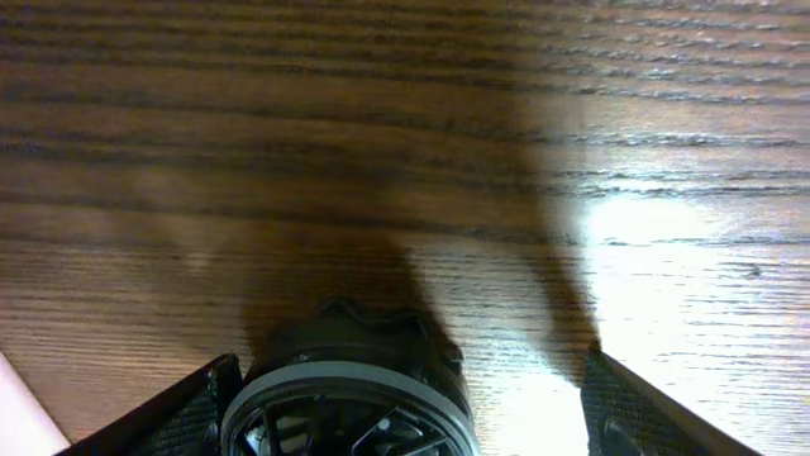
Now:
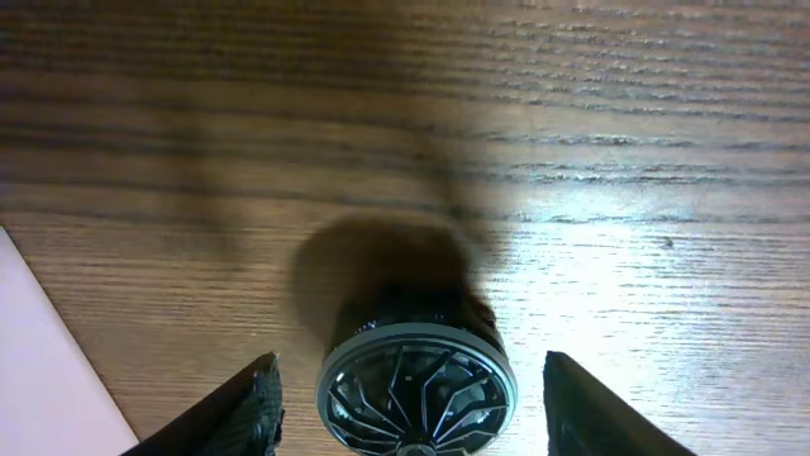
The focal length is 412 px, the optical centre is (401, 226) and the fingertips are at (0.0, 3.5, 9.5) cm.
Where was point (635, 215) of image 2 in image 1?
[713, 237]
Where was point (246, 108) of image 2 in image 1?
[209, 102]
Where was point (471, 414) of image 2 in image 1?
out of view
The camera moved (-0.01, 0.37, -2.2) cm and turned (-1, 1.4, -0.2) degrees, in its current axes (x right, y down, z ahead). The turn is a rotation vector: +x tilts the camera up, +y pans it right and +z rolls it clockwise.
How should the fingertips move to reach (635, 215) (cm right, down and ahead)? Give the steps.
Same point in image 1: (713, 237)
Lens distortion: small
With the camera's turn undone = (713, 237) rotated by (1, -1.4, 0.2) degrees = (697, 231)
Parallax in x = 697 - 635 = 62 px
Pixels from centre = 697 - 401 = 296 px
Depth = (focal length * move right - pixels from centre * move ahead) / parallax = (412 * (-0.01) - 296 * (-2.2)) / 62 = (-4.12 - (-651.2)) / 62 = 647.08 / 62 = 10.4 cm
Right of the camera = (x - centre x) * depth / focal length = (635 - 401) * 10.4 / 412 = 5.9 cm
Down from the camera = (y - centre y) * depth / focal length = (215 - 226) * 10.4 / 412 = -0.3 cm
Offset = (right, down, depth) - fingertips = (5.9, -0.3, 10.4) - (0.0, 3.5, 9.5) = (5.9, -3.8, 0.9) cm
If I closed now, would that point be between the fingertips? no
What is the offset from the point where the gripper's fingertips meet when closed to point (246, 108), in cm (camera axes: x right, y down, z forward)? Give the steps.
Same point in image 1: (209, 102)
Lens distortion: small
With the camera's turn undone = (209, 102) rotated by (1, -1.4, 0.2) degrees = (196, 92)
Parallax in x = 196 - 246 = -50 px
Pixels from centre = 196 - 401 = -205 px
Depth = (focal length * move right - pixels from centre * move ahead) / parallax = (412 * (-0.01) - (-205) * (-2.2)) / (-50) = (-4.12 - 451) / (-50) = -455.12 / (-50) = 9.1 cm
Right of the camera = (x - centre x) * depth / focal length = (246 - 401) * 9.1 / 412 = -3.4 cm
Down from the camera = (y - centre y) * depth / focal length = (108 - 226) * 9.1 / 412 = -2.6 cm
Offset = (right, down, depth) - fingertips = (-3.4, -2.6, 9.1) - (0.0, 3.5, 9.5) = (-3.4, -6.1, -0.4) cm
If I closed now, would that point be between the fingertips? no
